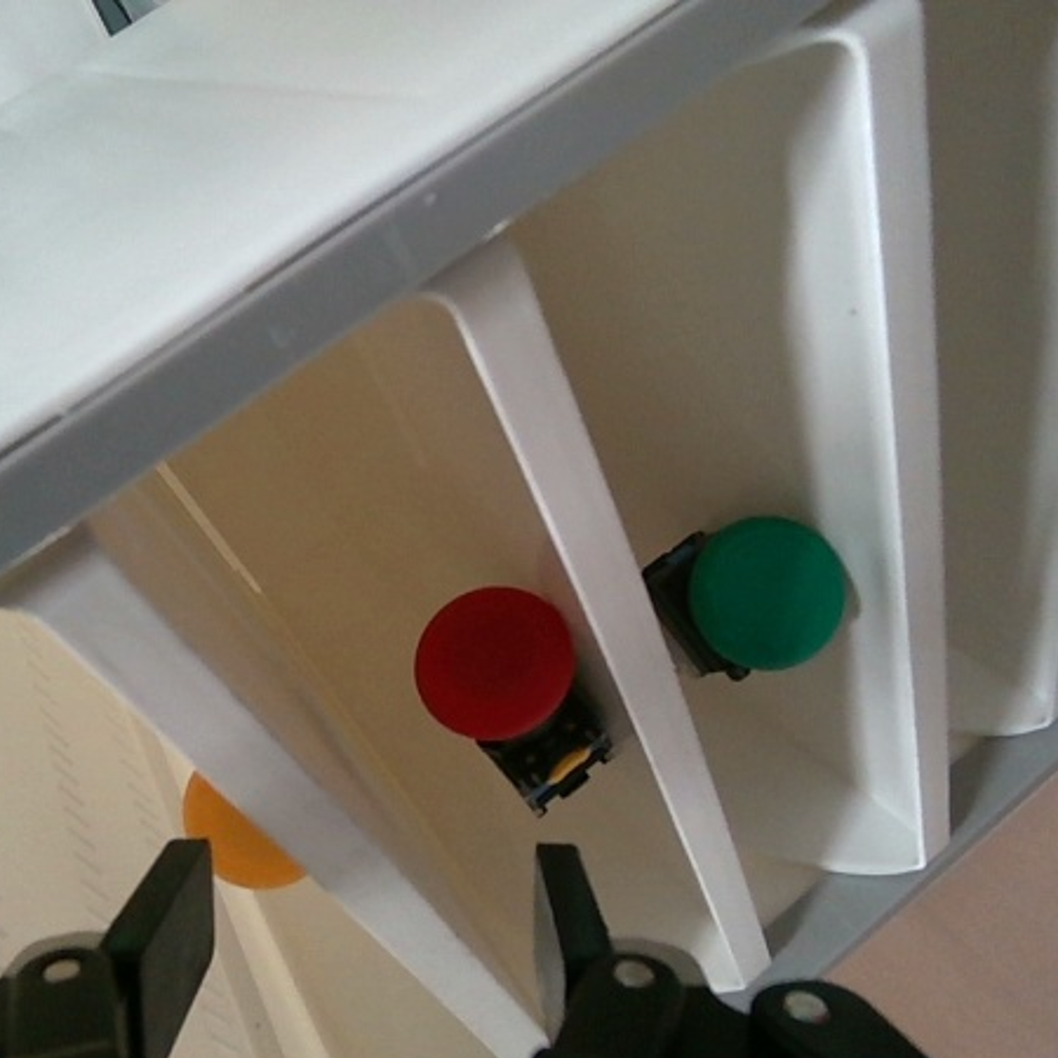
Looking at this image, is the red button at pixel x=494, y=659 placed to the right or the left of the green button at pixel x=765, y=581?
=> left
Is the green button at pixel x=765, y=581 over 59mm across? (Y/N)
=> N
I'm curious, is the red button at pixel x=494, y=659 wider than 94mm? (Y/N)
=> N
